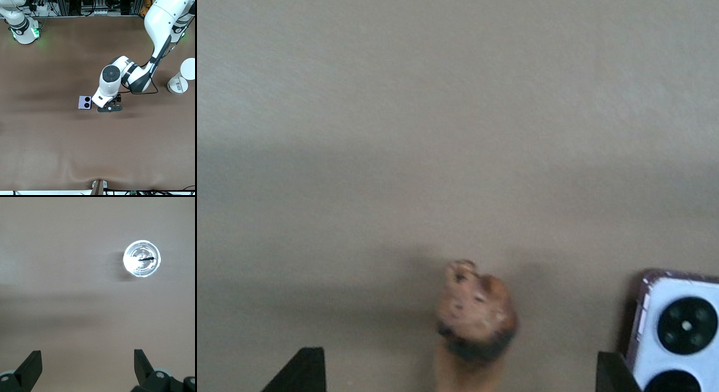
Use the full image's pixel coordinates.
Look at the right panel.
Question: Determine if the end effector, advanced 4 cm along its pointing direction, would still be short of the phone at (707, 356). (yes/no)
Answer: yes

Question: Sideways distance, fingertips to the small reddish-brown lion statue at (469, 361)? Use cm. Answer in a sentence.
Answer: It comes to 0.2 cm to the right.

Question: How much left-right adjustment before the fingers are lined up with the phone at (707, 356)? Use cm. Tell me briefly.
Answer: Estimate: 12.1 cm to the right.

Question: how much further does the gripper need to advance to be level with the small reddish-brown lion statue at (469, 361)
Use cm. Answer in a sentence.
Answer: It's 2.0 cm.

